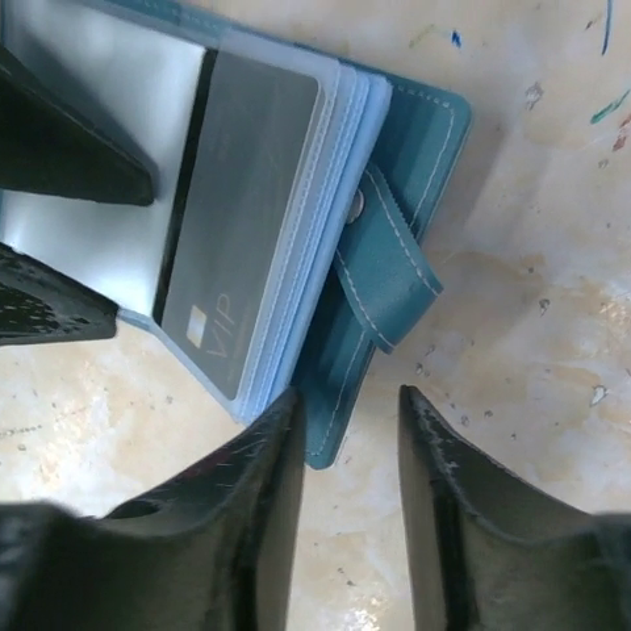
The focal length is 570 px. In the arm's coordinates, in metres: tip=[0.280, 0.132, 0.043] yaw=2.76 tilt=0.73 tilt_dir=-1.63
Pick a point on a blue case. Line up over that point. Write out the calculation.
Blue case: at (380, 292)
Where the gripper would land: (352, 397)
Gap right in the image ≈ 0.010 m
Gap up in the image ≈ 0.030 m
Image right, in the arm's axes = (cos(yaw), sin(yaw)) = (cos(2.76), sin(2.76)) = (-0.928, 0.372)
Image up, in the arm's axes = (-sin(yaw), cos(yaw)) = (-0.372, -0.928)
Move = gap right * image right + gap up * image up = 0.010 * (-0.928, 0.372) + 0.030 * (-0.372, -0.928) = (-0.020, -0.024) m
New position = tip + move = (0.280, 0.132) + (-0.020, -0.024) = (0.260, 0.108) m
Distance to move = sqrt((-0.020)^2 + (-0.024)^2) = 0.031 m
Lined up before moving (within 0.02 m)? 0.031 >= 0.02, so no
